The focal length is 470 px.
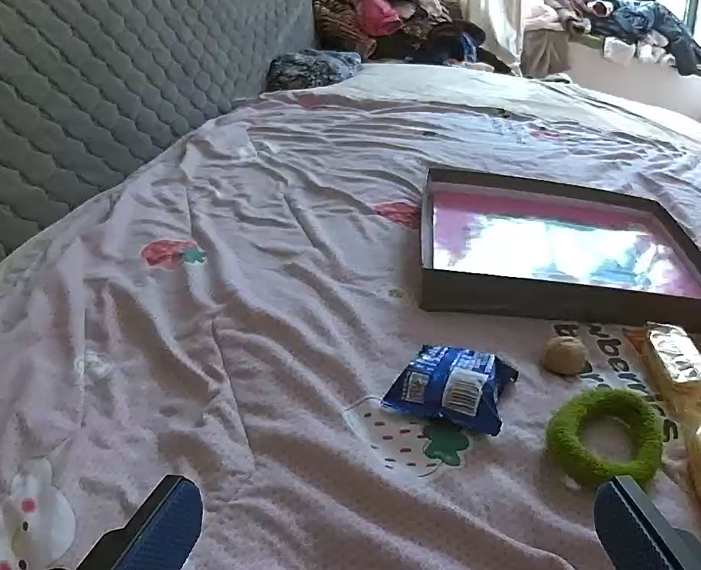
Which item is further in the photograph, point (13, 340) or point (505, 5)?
point (505, 5)

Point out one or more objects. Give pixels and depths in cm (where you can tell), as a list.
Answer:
- shallow dark box (570, 297): 35.1 cm
- blue snack packet (448, 389): 26.2 cm
- walnut (564, 355): 30.3 cm
- green ring (605, 435)

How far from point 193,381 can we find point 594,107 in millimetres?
1375

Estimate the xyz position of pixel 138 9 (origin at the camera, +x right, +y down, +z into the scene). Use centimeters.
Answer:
(-38.7, -49.8, 67.6)

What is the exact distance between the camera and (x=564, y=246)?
453 mm

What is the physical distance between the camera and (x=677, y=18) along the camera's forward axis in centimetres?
222.6

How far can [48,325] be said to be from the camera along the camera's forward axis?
328mm

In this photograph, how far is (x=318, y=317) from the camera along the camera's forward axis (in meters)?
0.348

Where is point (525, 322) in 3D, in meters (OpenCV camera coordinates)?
(0.141, 0.028, 0.361)

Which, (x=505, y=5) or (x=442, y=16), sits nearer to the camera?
(x=442, y=16)

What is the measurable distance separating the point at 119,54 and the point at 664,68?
9.648 ft

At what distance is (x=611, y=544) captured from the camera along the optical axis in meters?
0.086

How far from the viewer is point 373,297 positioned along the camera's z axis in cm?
37.9

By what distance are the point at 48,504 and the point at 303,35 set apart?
1626mm

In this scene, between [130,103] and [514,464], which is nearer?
[514,464]

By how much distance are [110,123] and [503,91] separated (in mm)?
1052

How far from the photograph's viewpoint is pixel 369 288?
0.391m

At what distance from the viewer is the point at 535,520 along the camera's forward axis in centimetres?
20.1
